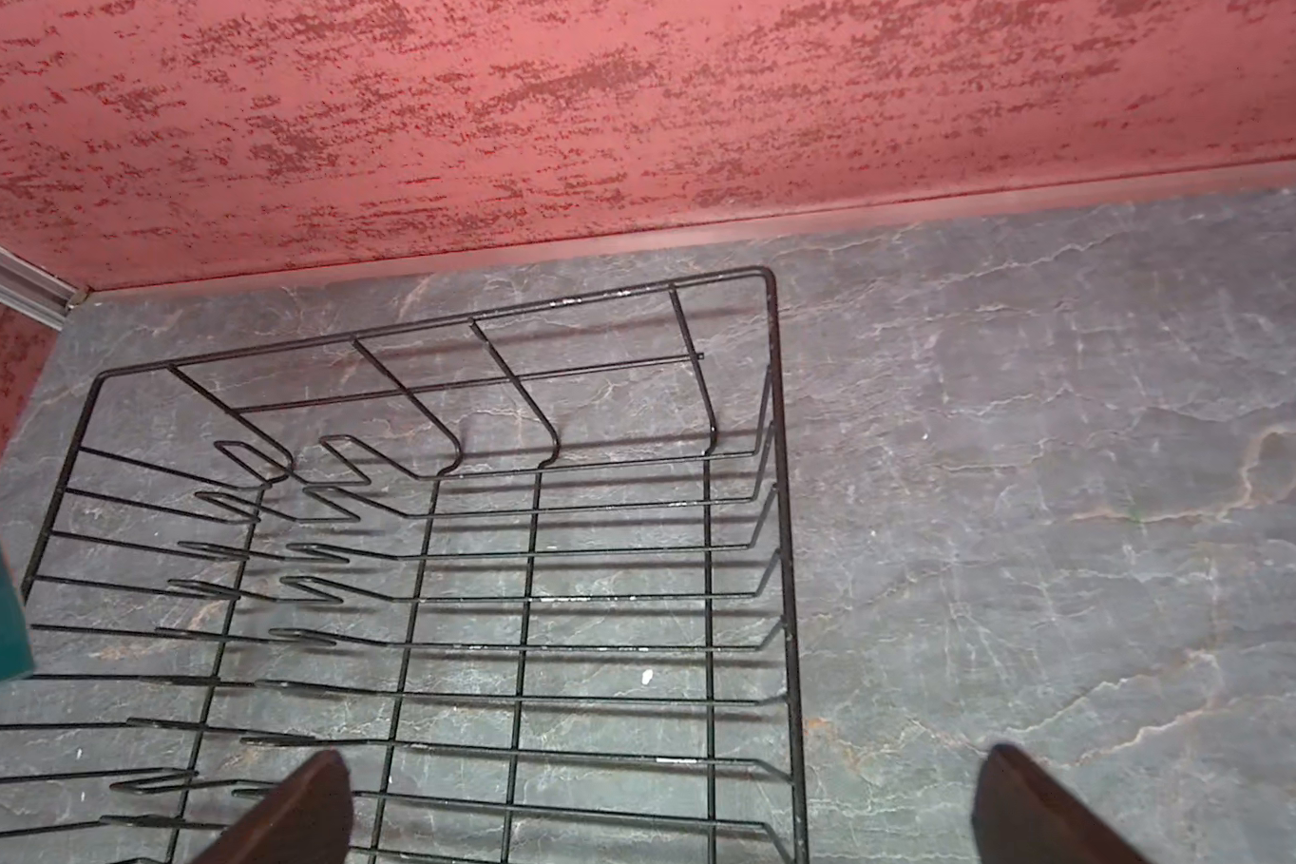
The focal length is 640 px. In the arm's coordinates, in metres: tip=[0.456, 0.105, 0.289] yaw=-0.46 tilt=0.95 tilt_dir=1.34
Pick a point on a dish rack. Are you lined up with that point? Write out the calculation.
Dish rack: at (427, 547)
Spot straight below the gripper: (815, 769)
Offset right in the picture ≈ -0.240 m
Offset up in the picture ≈ 0.122 m
Picture right, in the arm's axes = (cos(yaw), sin(yaw)) = (cos(-0.46), sin(-0.46)) = (0.896, -0.444)
Picture up, in the arm's axes = (-sin(yaw), cos(yaw)) = (0.444, 0.896)
Move = offset right * picture right + offset up * picture up = -0.240 * (0.896, -0.444) + 0.122 * (0.444, 0.896) = (-0.161, 0.216) m
New position = tip + move = (0.456, 0.105) + (-0.161, 0.216) = (0.295, 0.321) m
Length of the move = sqrt((-0.161)^2 + 0.216^2) = 0.269 m
Lined up (within 0.02 m)? 0.269 >= 0.02, so no
